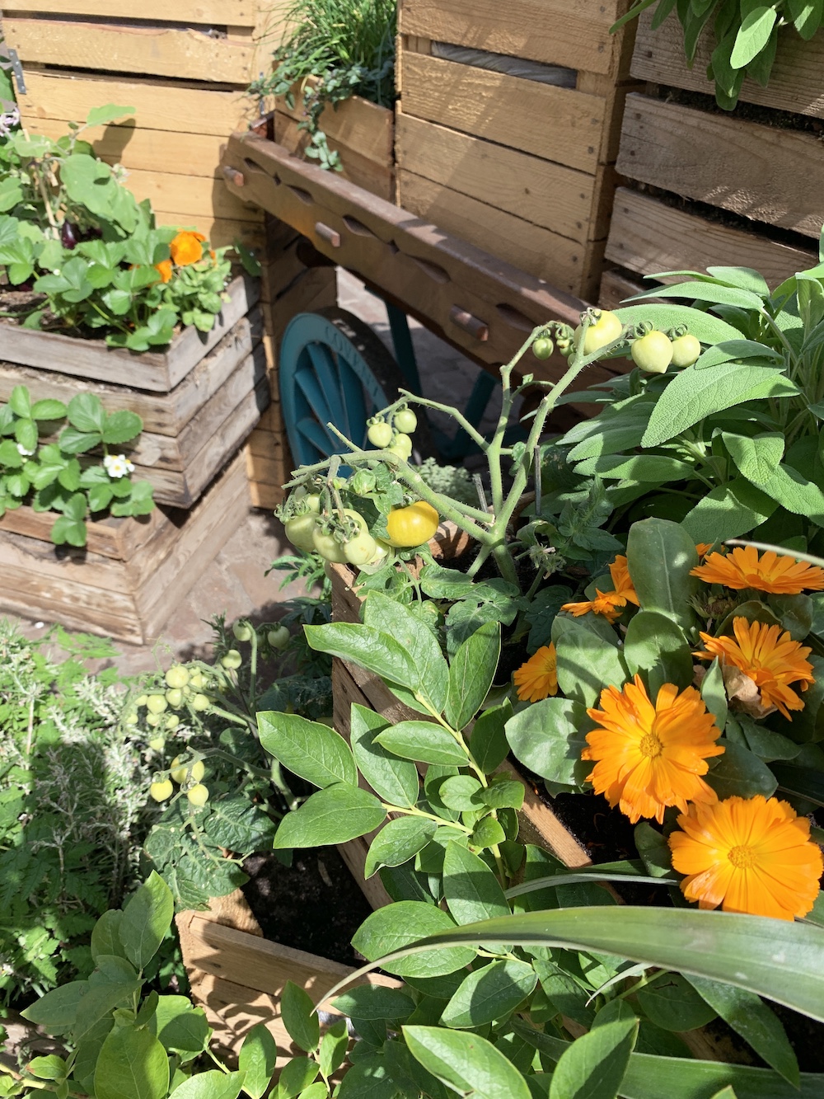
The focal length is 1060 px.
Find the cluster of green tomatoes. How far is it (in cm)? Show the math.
Pixel: (639, 347)
Edges: (539, 339), (699, 349)
Size in the image = sqrt((699 - 539)**2 + (349 - 339)**2) = 160 px
Real size ~ 10.8 cm
Depth = focal length * real size / size in the image = 1060 * 10.8 / 160 = 71.5 cm
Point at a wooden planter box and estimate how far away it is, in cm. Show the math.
Pixel: (397, 712)
Edges: (328, 567), (565, 864)
Size in the image = sqrt((565 - 328)**2 + (864 - 567)**2) = 380 px
Real size ~ 28.8 cm
Depth = focal length * real size / size in the image = 1060 * 28.8 / 380 = 80.3 cm
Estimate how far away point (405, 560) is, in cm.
80.8
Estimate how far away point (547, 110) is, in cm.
107.9
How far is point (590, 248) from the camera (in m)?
1.100
